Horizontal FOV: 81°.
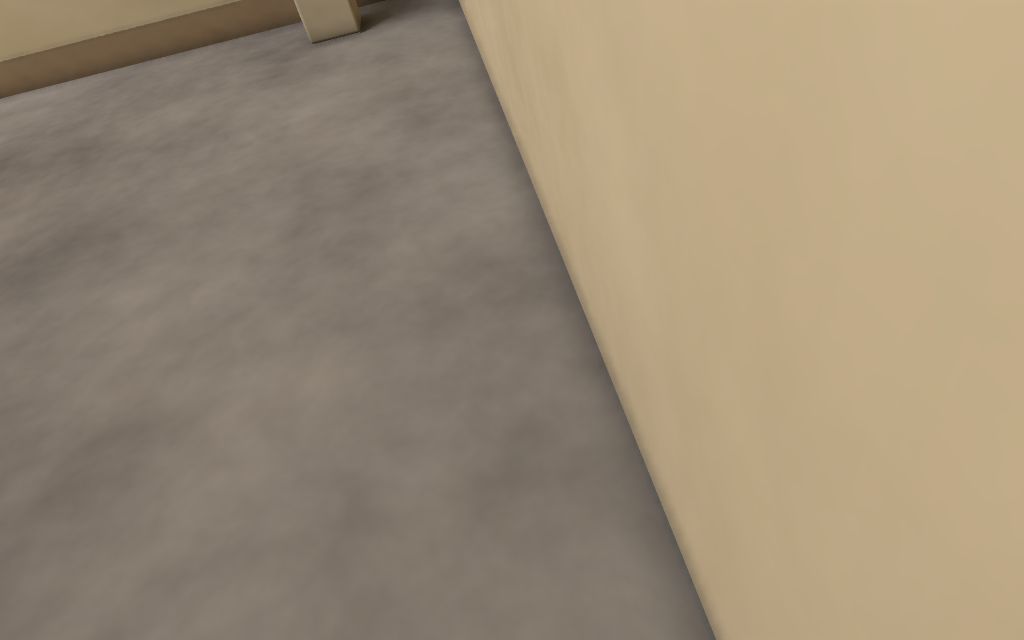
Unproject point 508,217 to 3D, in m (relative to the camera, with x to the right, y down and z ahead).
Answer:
(-0.004, -0.125, 0.739)

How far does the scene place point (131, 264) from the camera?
2.705 ft

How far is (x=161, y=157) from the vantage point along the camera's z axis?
3.541ft

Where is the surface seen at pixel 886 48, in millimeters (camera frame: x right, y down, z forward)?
(63, -46, 102)

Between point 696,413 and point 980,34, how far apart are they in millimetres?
214

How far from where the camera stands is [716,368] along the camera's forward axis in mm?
235

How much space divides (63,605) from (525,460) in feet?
1.223

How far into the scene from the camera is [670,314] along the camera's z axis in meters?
0.281

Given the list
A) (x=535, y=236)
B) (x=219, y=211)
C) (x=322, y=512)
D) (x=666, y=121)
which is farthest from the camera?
(x=219, y=211)

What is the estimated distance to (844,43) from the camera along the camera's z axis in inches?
4.43

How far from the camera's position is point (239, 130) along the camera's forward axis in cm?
110.4

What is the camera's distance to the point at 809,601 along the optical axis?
0.659 feet

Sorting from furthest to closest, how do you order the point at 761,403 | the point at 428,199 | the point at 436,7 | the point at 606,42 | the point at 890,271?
the point at 436,7 > the point at 428,199 > the point at 606,42 > the point at 761,403 > the point at 890,271

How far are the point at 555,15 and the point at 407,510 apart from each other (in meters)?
0.365

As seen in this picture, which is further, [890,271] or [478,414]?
[478,414]

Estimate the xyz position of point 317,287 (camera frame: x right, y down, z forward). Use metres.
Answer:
(-0.227, -0.038, 0.707)

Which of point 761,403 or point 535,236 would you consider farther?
point 535,236

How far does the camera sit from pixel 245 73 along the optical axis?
1.341 metres

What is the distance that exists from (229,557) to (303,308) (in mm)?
291

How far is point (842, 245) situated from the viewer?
130 mm

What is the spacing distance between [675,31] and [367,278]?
55.8 centimetres

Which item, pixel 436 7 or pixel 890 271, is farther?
pixel 436 7

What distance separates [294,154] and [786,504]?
0.962 m
